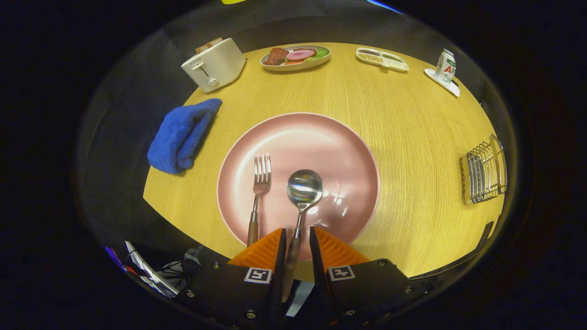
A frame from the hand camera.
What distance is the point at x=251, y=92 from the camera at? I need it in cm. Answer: around 28.6 cm
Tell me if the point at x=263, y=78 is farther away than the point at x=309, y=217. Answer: yes
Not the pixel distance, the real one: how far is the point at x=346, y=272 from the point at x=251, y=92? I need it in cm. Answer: around 37.4 cm
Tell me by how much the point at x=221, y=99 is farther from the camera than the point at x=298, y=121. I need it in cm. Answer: around 10.5 cm
